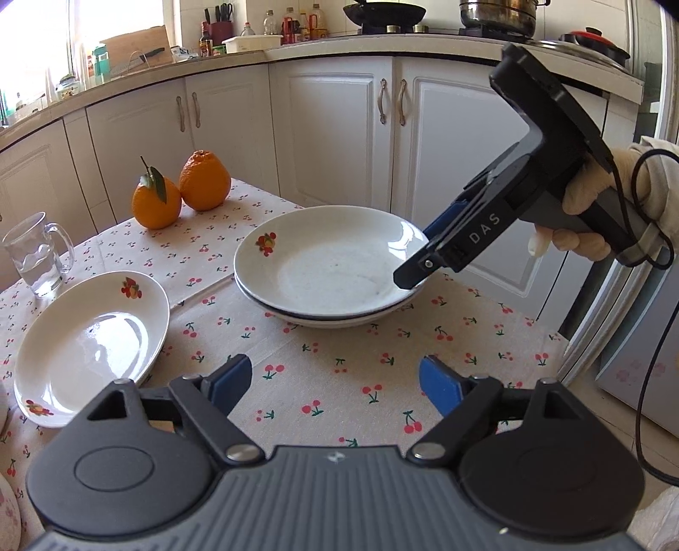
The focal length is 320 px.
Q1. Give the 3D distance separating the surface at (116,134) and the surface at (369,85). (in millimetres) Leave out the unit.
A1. 862

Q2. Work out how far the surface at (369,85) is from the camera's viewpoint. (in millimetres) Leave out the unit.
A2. 820

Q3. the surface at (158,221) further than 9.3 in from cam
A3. yes

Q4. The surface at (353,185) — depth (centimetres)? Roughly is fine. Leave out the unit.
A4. 111

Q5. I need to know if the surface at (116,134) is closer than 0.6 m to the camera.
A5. no

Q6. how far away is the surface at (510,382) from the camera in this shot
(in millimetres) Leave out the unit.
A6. 207

